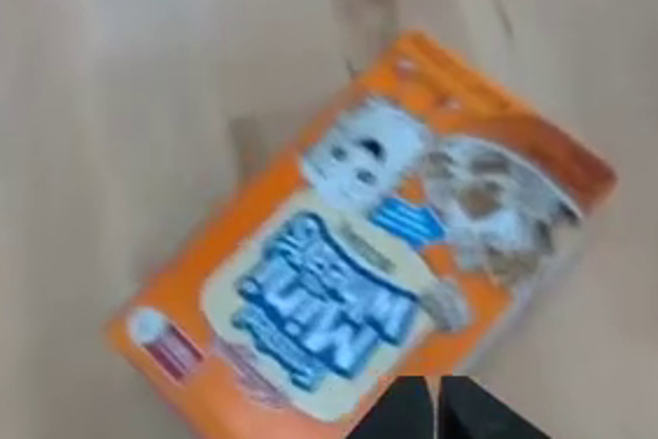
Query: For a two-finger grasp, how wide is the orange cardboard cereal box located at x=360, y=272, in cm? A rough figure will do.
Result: approximately 7 centimetres
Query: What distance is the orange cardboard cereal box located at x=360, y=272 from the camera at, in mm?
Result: approximately 190 millimetres
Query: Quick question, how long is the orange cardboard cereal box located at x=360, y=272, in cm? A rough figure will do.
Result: approximately 12 centimetres
